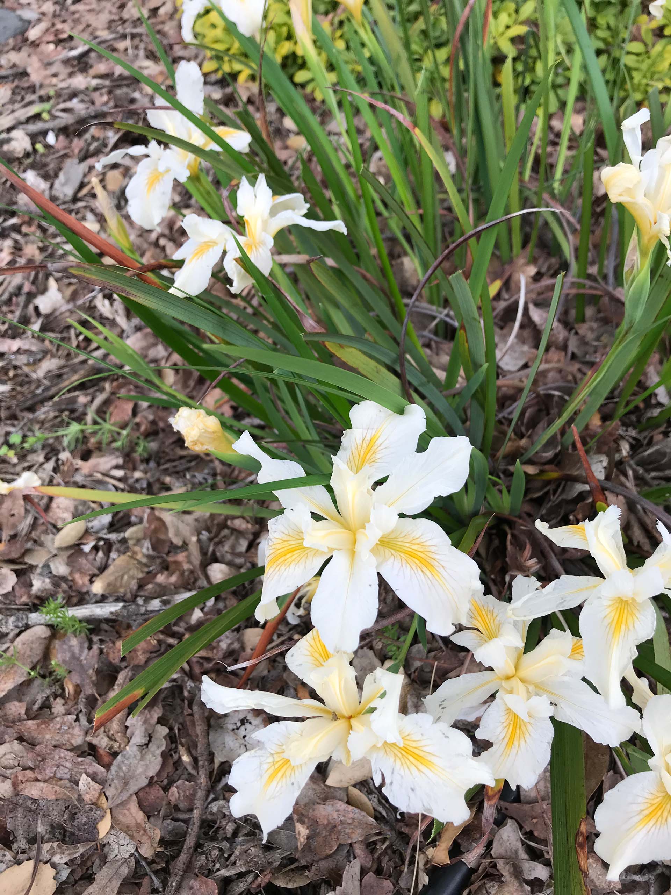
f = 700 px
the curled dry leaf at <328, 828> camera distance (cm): 27
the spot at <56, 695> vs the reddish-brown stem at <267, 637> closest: reddish-brown stem at <267, 637>
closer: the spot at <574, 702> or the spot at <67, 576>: spot at <574, 702>
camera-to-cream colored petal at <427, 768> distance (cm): 20
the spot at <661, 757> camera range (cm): 20
